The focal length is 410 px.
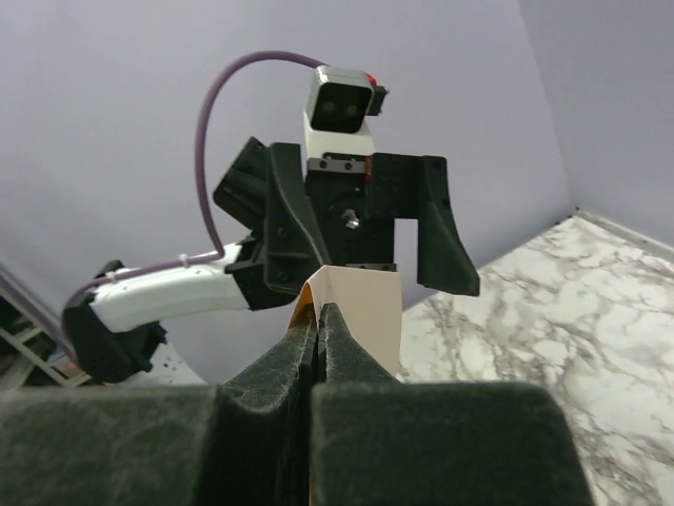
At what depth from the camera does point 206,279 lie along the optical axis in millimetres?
430

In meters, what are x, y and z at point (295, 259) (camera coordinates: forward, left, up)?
(0.279, 0.030, -0.003)

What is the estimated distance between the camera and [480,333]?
0.751 meters

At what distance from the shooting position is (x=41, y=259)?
0.750 meters

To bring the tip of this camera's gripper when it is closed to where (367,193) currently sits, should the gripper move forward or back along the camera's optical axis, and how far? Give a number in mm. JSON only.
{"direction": "forward", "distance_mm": 172}

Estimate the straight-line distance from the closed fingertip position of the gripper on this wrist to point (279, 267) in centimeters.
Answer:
14.2

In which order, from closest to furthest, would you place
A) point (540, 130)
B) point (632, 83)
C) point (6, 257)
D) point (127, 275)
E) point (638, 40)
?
point (127, 275)
point (638, 40)
point (632, 83)
point (6, 257)
point (540, 130)

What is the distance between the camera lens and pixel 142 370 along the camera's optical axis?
51.4cm

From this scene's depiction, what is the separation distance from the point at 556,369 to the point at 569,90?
1.615 ft

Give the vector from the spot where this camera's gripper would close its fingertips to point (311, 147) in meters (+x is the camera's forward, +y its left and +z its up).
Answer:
(0.163, 0.016, 0.102)

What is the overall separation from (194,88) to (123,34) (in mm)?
123

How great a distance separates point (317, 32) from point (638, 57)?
0.480 metres

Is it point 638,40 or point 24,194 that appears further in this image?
point 24,194

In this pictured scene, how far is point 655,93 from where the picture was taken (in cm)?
57.9

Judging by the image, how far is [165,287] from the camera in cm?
44.5

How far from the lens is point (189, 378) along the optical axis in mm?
569

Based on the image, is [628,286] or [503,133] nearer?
[628,286]

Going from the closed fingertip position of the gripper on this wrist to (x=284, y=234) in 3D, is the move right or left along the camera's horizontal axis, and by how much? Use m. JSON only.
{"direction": "left", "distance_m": 0.032}

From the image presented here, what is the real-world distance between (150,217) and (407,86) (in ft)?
1.731

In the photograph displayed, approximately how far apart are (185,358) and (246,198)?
657mm

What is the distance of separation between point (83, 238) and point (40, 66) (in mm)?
286

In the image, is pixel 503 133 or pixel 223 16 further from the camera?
pixel 503 133

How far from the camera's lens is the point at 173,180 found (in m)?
0.735

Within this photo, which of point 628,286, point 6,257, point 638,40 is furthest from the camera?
point 6,257

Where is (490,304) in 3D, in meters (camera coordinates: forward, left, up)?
(0.796, -0.290, -0.093)

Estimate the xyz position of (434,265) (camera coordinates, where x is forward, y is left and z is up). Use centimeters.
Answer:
(29.6, -6.7, -0.7)

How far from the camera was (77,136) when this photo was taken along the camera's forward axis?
675 millimetres
